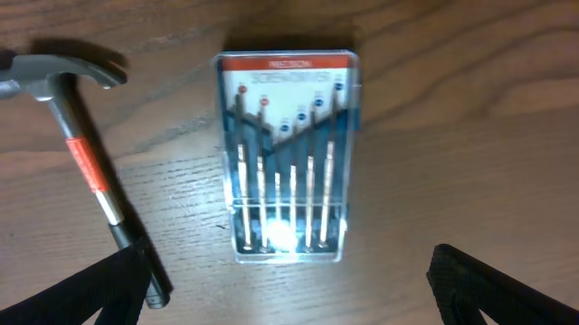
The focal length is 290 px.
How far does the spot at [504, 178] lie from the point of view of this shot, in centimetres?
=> 18.5
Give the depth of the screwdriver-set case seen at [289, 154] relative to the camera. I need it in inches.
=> 6.6
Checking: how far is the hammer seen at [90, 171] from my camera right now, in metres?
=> 0.166
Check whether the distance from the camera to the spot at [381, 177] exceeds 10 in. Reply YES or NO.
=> NO
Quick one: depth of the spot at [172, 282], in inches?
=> 8.7
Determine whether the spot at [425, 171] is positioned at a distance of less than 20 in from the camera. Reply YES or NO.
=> YES
